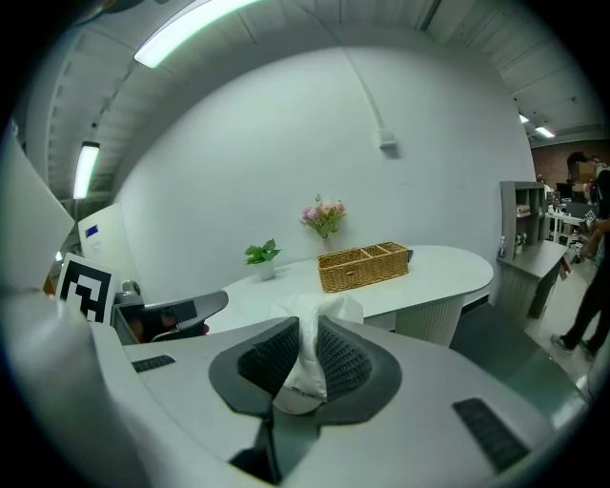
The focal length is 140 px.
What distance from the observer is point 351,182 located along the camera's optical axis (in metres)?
0.763

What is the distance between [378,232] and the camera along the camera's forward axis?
0.794 metres

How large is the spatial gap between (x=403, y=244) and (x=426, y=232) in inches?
7.04

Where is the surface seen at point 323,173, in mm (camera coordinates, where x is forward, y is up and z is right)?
(775, 405, 94)

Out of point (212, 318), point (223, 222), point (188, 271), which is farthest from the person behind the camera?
point (188, 271)

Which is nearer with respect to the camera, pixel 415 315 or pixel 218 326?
pixel 415 315

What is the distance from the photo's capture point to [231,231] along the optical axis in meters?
0.920

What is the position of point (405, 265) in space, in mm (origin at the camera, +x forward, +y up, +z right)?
(448, -74, 347)

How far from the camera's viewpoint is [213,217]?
3.025 feet

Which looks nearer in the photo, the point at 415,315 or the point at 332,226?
the point at 415,315

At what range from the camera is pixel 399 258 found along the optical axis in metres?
0.443

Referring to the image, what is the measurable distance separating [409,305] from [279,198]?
2.643 feet

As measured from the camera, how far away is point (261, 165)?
81.0 centimetres

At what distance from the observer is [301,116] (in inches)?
28.28

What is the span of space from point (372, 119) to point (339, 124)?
20.7 centimetres

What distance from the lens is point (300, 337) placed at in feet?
0.342

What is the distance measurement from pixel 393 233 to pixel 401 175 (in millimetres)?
347

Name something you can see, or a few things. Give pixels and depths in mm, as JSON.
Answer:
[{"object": "tissue", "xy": [307, 355], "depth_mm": 100}, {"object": "basket", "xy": [364, 266], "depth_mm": 445}]
